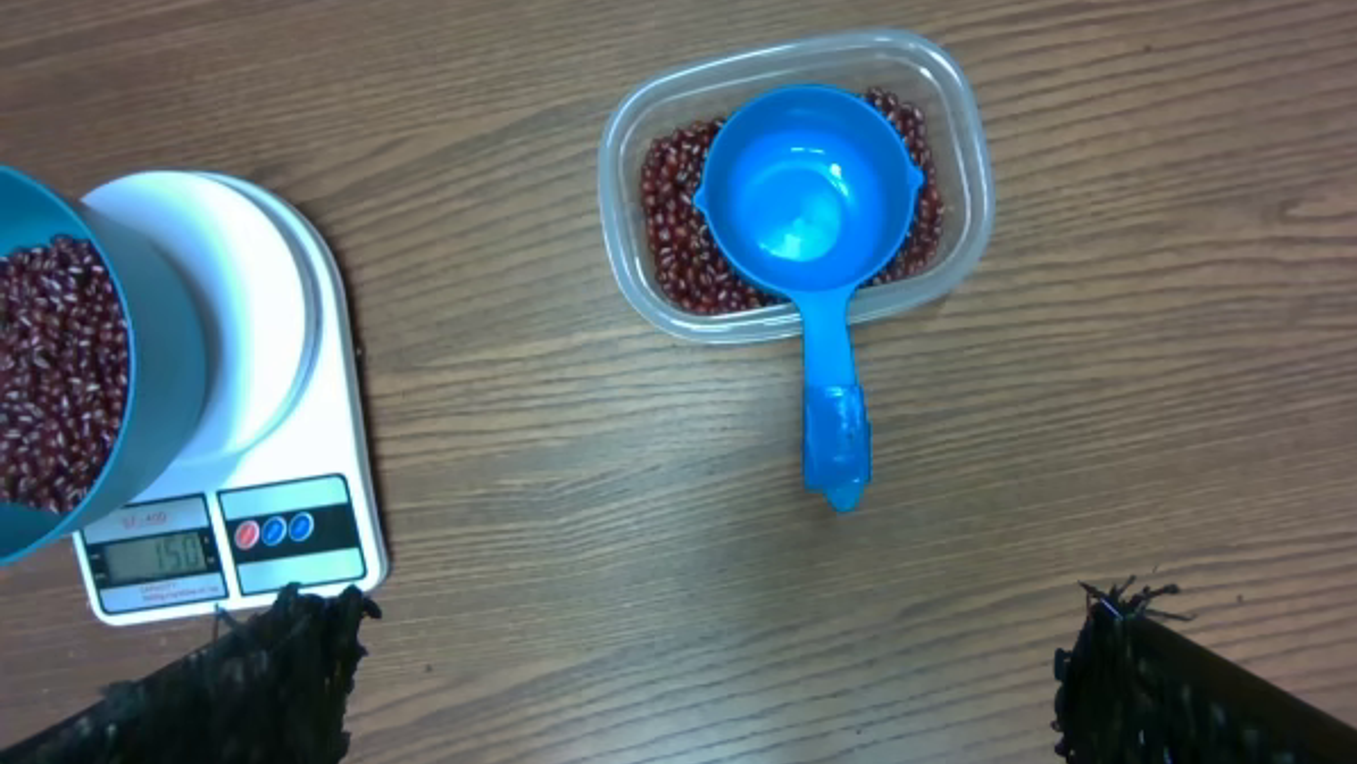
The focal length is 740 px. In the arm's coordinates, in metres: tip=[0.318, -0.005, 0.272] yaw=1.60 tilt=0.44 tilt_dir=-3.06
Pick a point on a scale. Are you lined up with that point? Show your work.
Scale: at (255, 519)
Where the gripper would land: (736, 449)
Error right in the image ≈ -0.239 m
Error up in the image ≈ -0.037 m
Image right, in the arm's axes = (cos(yaw), sin(yaw)) = (cos(1.60), sin(1.60)) = (-0.029, 1.000)
Image up, in the arm's axes = (-sin(yaw), cos(yaw)) = (-1.000, -0.029)
Move = error right * image right + error up * image up = -0.239 * (-0.029, 1.000) + (-0.037) * (-1.000, -0.029) = (0.044, -0.238) m
Goal = tip + move = (0.318, -0.005) + (0.044, -0.238) = (0.362, -0.243) m
Distance to move = sqrt(0.044^2 + (-0.238)^2) = 0.242 m
Lined up (within 0.02 m)? 0.242 >= 0.02, so no
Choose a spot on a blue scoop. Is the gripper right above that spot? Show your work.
Blue scoop: at (810, 173)
Where the gripper would land: (736, 449)
Error right in the image ≈ 0.033 m
Error up in the image ≈ 0.130 m
Image right, in the arm's axes = (cos(yaw), sin(yaw)) = (cos(1.60), sin(1.60)) = (-0.029, 1.000)
Image up, in the arm's axes = (-sin(yaw), cos(yaw)) = (-1.000, -0.029)
Move = error right * image right + error up * image up = 0.033 * (-0.029, 1.000) + 0.130 * (-1.000, -0.029) = (-0.131, 0.029) m
Goal = tip + move = (0.318, -0.005) + (-0.131, 0.029) = (0.187, 0.024) m
Distance to move = sqrt((-0.131)^2 + 0.029^2) = 0.134 m
Lined up (within 0.02 m)? 0.134 >= 0.02, so no
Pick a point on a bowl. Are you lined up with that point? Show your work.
Bowl: at (887, 57)
Where the gripper would land: (736, 449)
Error right in the image ≈ 0.062 m
Error up in the image ≈ 0.170 m
Image right, in the arm's axes = (cos(yaw), sin(yaw)) = (cos(1.60), sin(1.60)) = (-0.029, 1.000)
Image up, in the arm's axes = (-sin(yaw), cos(yaw)) = (-1.000, -0.029)
Move = error right * image right + error up * image up = 0.062 * (-0.029, 1.000) + 0.170 * (-1.000, -0.029) = (-0.172, 0.057) m
Goal = tip + move = (0.318, -0.005) + (-0.172, 0.057) = (0.146, 0.052) m
Distance to move = sqrt((-0.172)^2 + 0.057^2) = 0.181 m
Lined up (within 0.02 m)? 0.181 >= 0.02, so no
